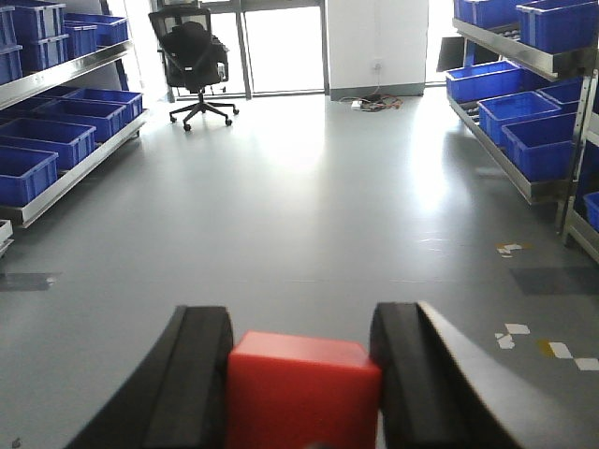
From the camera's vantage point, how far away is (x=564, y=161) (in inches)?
78.47

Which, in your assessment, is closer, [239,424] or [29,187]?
[239,424]

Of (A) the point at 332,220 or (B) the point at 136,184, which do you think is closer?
(A) the point at 332,220

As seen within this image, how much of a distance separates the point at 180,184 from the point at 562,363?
222.9cm

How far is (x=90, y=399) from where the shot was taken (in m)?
1.415

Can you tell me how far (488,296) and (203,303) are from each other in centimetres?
107.5

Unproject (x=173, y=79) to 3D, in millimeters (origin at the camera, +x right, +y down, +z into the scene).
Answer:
(-1052, -1084, 3909)

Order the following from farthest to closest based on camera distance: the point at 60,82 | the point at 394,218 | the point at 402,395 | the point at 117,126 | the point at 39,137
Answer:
the point at 117,126, the point at 39,137, the point at 60,82, the point at 394,218, the point at 402,395

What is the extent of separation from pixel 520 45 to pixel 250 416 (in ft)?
7.924

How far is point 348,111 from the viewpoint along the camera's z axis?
4.149 metres

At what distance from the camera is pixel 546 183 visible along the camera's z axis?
201.9 centimetres

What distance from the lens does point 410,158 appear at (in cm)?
302.4

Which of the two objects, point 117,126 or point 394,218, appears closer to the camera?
point 394,218

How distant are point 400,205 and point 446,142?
104.8cm

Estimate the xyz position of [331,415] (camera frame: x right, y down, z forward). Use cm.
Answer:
(0.7, 4.4, 9.8)

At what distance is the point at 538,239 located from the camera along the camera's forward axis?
2030 mm

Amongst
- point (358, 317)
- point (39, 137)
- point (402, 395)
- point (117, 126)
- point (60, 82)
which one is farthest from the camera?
point (117, 126)

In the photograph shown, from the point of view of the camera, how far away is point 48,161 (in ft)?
7.706

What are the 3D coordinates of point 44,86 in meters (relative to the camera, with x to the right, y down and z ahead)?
(-1.310, -0.626, 2.408)

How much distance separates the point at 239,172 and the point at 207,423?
9.787ft

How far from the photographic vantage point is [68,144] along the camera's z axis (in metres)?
2.552

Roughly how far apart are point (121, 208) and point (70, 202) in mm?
365

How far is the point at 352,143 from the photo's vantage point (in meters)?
3.372
